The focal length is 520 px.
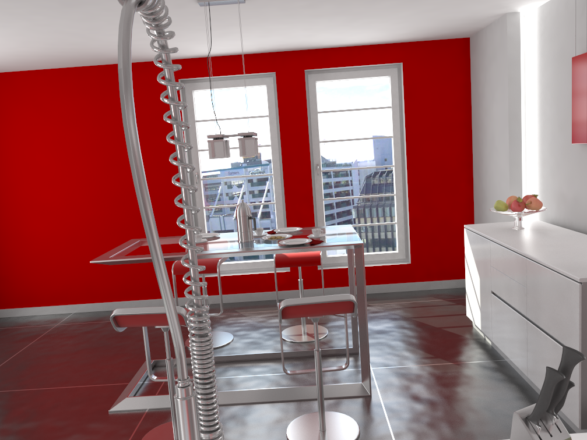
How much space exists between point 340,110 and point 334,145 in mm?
365

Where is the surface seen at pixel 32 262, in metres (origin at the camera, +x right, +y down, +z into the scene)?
(-2.83, 0.46, 5.61)

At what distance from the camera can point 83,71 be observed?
210 inches

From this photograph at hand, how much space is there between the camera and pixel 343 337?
4.36m

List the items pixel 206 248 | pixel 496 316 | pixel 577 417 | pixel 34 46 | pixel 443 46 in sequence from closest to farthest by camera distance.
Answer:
1. pixel 577 417
2. pixel 206 248
3. pixel 496 316
4. pixel 34 46
5. pixel 443 46

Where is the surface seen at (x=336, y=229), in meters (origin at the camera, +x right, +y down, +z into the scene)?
(0.31, 0.07, 3.79)

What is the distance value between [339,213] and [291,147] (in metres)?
0.89

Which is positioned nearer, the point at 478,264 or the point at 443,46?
the point at 478,264

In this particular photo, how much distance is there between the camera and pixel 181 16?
371 centimetres

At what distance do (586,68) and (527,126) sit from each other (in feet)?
3.63

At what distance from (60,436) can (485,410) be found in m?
2.53

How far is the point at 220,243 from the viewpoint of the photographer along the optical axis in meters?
3.52

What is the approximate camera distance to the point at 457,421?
2.95 meters

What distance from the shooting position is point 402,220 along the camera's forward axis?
560 centimetres

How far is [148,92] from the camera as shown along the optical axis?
5.35 m

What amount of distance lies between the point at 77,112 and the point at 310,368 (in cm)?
361

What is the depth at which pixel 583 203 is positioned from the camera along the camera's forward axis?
12.1ft

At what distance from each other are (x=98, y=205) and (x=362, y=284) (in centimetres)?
345

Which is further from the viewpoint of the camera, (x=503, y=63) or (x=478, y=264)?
(x=503, y=63)

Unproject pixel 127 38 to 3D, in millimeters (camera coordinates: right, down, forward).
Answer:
(-163, -179, 507)

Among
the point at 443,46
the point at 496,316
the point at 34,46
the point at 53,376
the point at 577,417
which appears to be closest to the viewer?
the point at 577,417

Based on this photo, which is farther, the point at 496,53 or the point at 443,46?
the point at 443,46

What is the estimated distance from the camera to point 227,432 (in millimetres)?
2999
